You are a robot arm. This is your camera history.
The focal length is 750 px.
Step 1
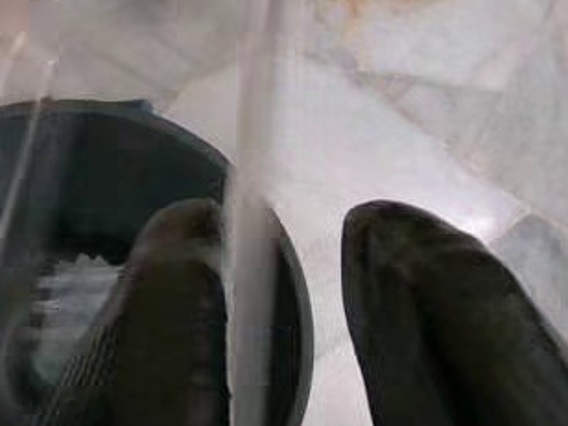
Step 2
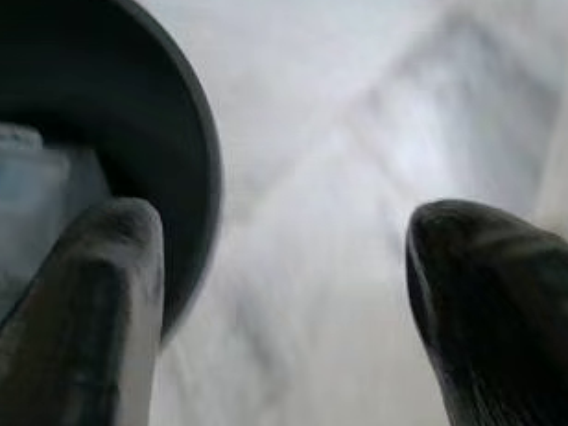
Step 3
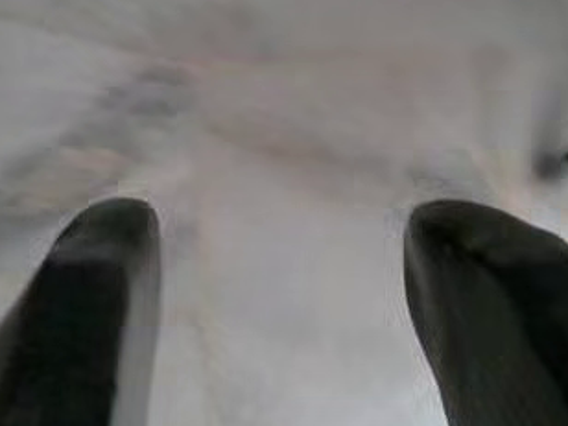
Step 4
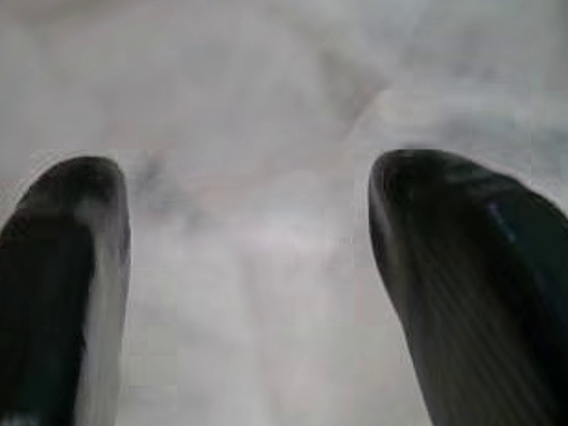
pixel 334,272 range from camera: 0.860m
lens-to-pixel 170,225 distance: 0.828m
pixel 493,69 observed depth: 1.068m
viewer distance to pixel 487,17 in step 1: 0.924m
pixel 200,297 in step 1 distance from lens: 0.065m
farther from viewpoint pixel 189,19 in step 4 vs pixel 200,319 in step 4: pixel 189,19 in step 4
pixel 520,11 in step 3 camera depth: 0.884m
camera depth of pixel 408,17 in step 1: 0.896m
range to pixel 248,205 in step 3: 0.746m
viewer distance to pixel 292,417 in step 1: 0.465m
